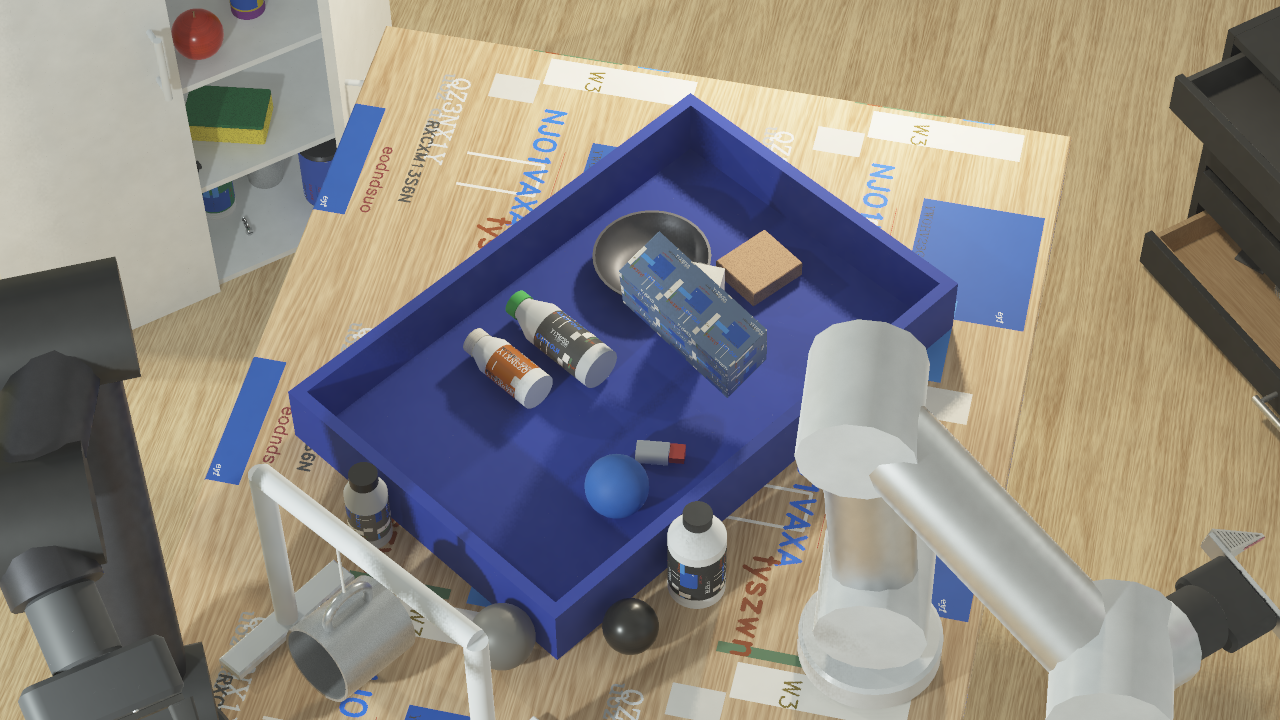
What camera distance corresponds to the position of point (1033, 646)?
2.52 meters

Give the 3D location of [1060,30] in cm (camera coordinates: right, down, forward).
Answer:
(64.8, -50.8, 441.6)

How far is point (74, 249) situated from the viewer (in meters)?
3.88

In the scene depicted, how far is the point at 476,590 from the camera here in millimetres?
2916

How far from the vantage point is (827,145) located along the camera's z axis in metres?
3.29

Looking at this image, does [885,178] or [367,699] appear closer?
[367,699]

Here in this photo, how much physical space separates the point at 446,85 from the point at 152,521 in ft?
3.09

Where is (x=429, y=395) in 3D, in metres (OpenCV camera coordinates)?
(-0.225, 0.038, 3.068)

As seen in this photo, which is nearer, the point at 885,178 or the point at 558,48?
the point at 885,178

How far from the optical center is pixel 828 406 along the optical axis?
2.51 m

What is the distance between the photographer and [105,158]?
378.7 cm

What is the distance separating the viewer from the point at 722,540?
284.1 cm

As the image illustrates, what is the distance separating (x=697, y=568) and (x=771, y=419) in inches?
10.28

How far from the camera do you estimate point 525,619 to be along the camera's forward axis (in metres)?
2.83

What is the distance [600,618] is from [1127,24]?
1899 mm

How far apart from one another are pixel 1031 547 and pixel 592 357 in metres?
0.68

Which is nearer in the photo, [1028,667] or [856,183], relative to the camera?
[856,183]
